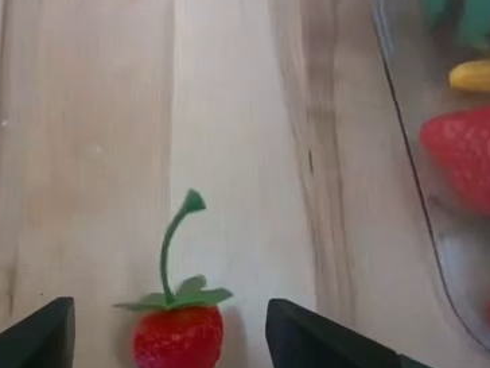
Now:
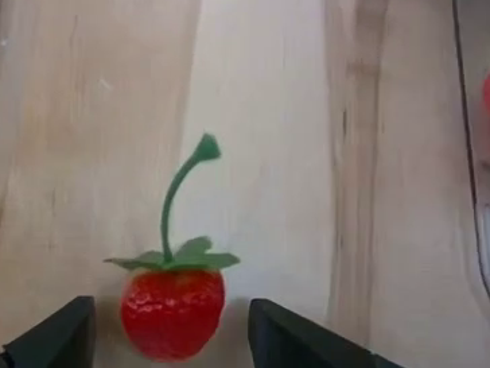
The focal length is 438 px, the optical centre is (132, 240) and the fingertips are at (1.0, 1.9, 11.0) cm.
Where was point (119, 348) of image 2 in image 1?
out of view
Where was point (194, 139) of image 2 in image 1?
[180, 193]
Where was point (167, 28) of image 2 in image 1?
[146, 96]
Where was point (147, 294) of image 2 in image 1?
[154, 332]
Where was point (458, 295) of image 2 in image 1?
[430, 316]
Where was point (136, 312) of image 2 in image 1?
[146, 349]
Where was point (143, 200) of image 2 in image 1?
[141, 250]
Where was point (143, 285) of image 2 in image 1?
[150, 324]
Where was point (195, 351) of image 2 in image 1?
out of view
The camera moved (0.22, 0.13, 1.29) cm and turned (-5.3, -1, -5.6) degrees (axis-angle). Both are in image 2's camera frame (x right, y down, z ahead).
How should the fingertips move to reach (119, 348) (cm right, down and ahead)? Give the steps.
Same point in image 1: out of view, so can't triangulate
Depth by eye ≈ 11.0 cm
Right of the camera = (x - centre x) * depth / focal length = (119 - 132) * 11.0 / 438 = -0.3 cm
Down from the camera = (y - centre y) * depth / focal length = (348 - 240) * 11.0 / 438 = 2.7 cm
Offset = (right, down, depth) - fingertips = (-0.3, 2.7, 11.0) - (1.0, 1.9, 11.0) = (-1.3, 0.8, 0.0) cm
Between the fingers? yes
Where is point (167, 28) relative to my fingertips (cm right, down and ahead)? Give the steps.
Same point in image 1: (146, 96)
Lens distortion: small
With the camera's turn undone = (146, 96) rotated by (5.3, 1, 5.6) degrees = (171, 52)
Disparity in y = 52 - 28 = 24 px
Pixels from centre = 52 - 240 = -188 px
Depth = (focal length * move down - pixels from centre * move ahead) / disparity = (438 * 0.13 - (-188) * 1.29) / 24 = (56.94 - (-242.52)) / 24 = 299.46 / 24 = 12.5 cm
Right of the camera = (x - centre x) * depth / focal length = (167 - 132) * 12.5 / 438 = 1.0 cm
Down from the camera = (y - centre y) * depth / focal length = (28 - 240) * 12.5 / 438 = -6.1 cm
Offset = (right, down, depth) - fingertips = (1.0, -6.1, 12.5) - (1.0, 1.9, 11.0) = (0.0, -8.0, 1.5) cm
Between the fingers? no
